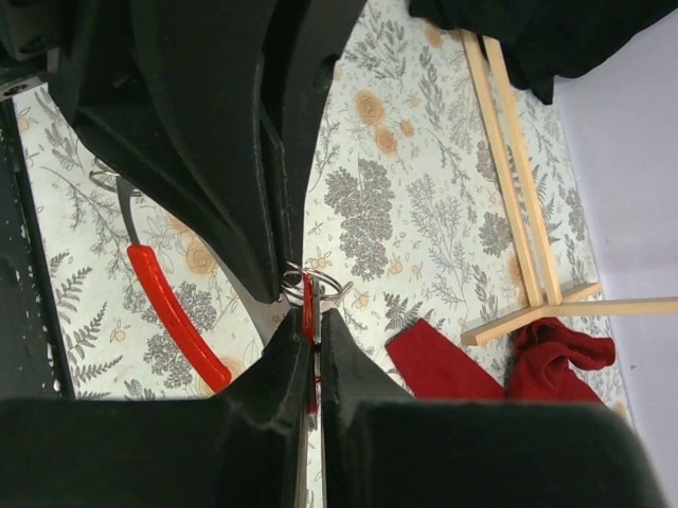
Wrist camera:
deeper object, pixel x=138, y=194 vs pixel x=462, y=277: pixel x=462, y=277
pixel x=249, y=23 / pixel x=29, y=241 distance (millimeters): 330
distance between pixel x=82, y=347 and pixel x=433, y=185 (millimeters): 400
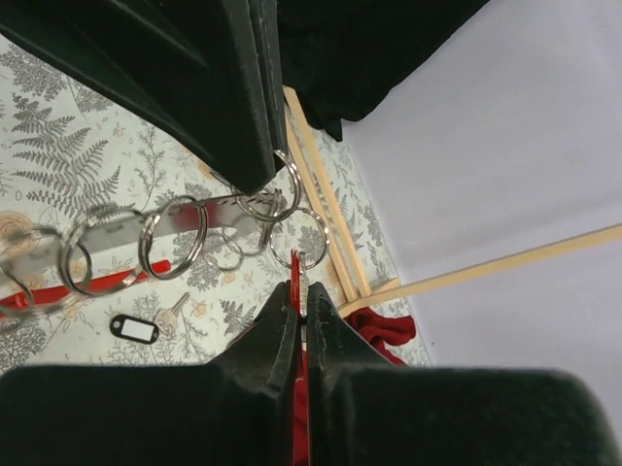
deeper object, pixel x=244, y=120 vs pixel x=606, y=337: pixel x=606, y=337
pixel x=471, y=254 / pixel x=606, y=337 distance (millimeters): 227
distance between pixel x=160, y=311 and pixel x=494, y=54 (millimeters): 607
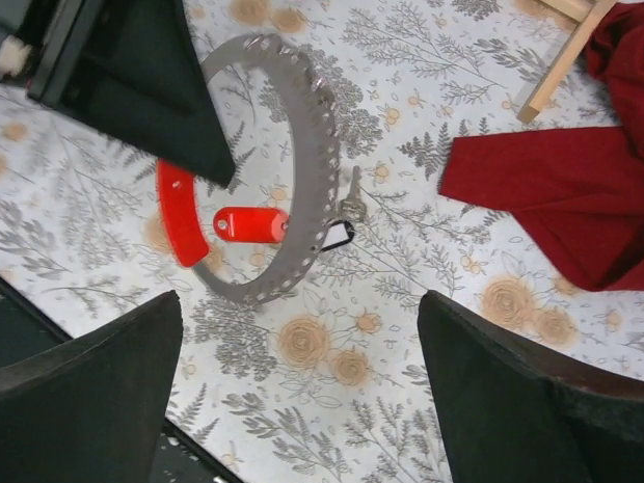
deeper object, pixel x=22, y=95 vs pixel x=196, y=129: pixel x=22, y=95
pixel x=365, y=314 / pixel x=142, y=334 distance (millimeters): 272
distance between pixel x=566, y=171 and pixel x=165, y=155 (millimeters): 352
